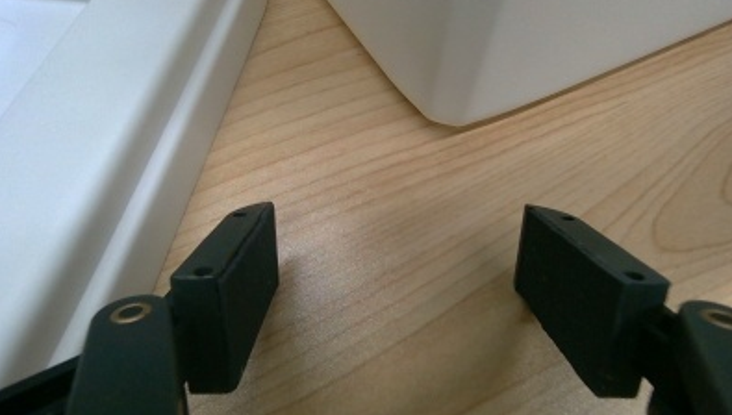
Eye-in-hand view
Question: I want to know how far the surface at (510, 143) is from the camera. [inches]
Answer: 5.2

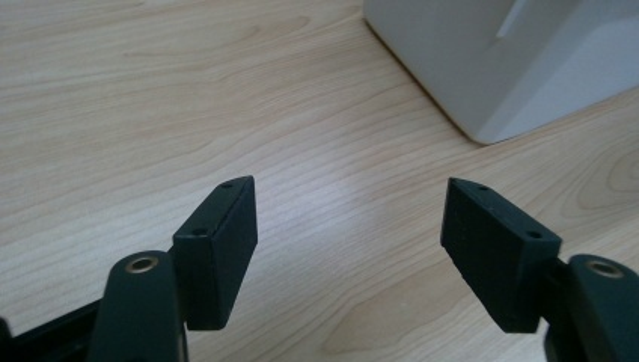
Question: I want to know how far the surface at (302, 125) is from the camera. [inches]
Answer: 8.2

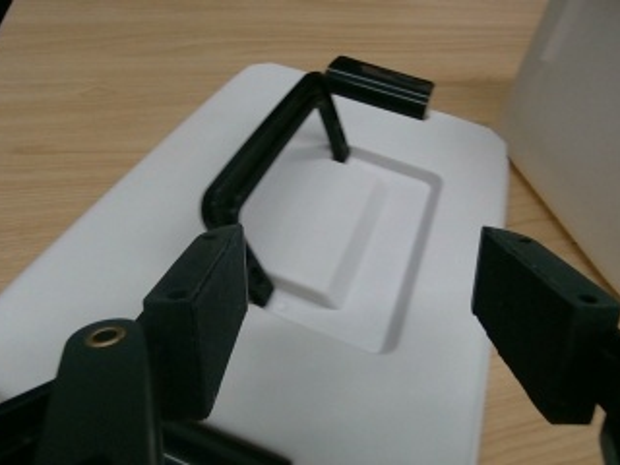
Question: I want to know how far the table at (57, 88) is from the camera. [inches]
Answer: 11.2

